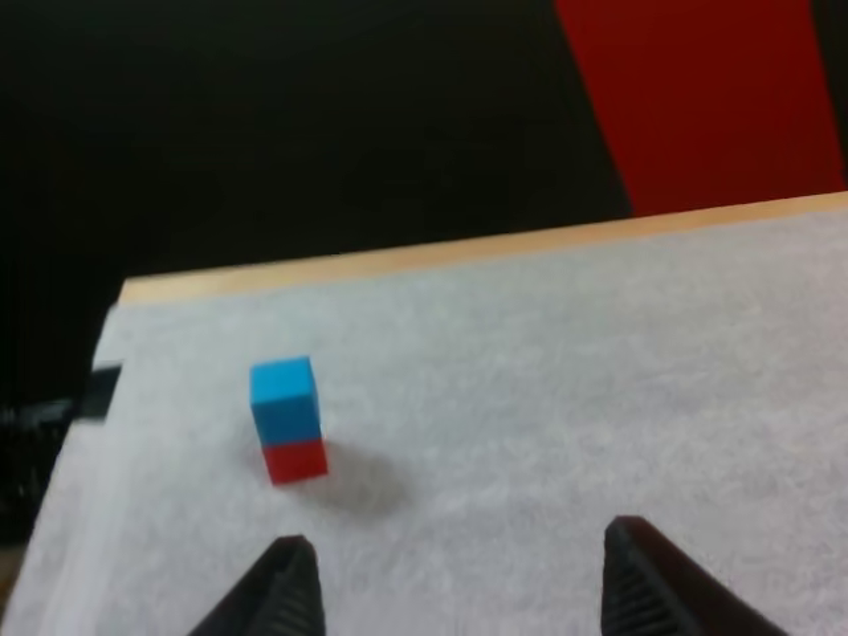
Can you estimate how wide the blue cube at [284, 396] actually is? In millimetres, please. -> 40 millimetres.
